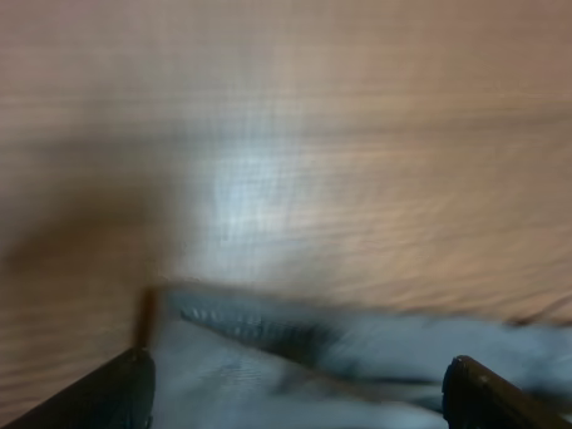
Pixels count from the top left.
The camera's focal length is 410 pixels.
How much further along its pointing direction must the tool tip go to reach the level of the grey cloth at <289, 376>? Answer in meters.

Around 0.051 meters forward.

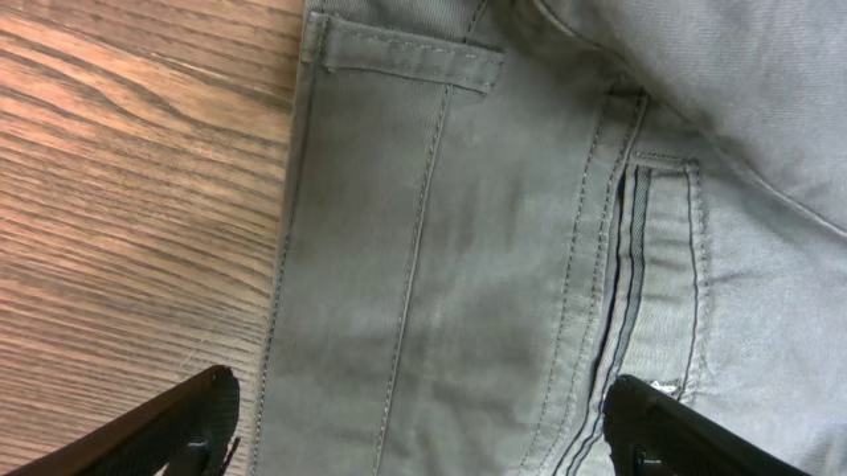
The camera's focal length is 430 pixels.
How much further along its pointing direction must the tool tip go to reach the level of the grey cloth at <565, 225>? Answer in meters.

Around 0.060 meters forward.

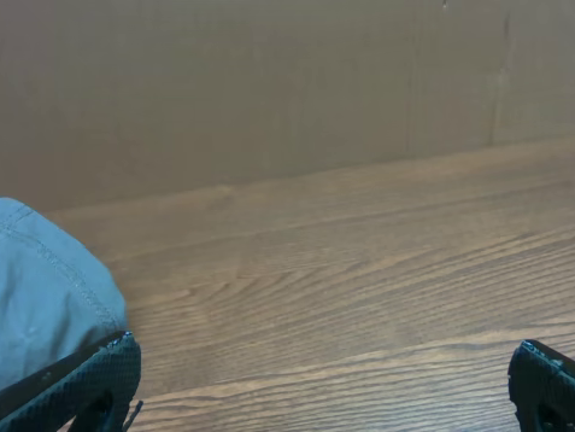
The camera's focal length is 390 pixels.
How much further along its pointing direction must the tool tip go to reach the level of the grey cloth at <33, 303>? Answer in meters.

Around 0.154 meters forward.

